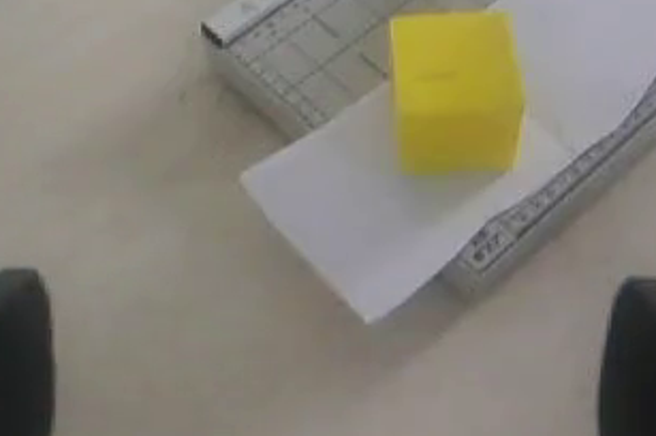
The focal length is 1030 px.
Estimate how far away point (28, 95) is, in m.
0.638
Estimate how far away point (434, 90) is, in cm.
50.4
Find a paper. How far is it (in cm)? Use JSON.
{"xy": [595, 30], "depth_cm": 59.2}
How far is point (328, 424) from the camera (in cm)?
51.2
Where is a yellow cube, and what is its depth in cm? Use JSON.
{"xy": [458, 78], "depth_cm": 50.7}
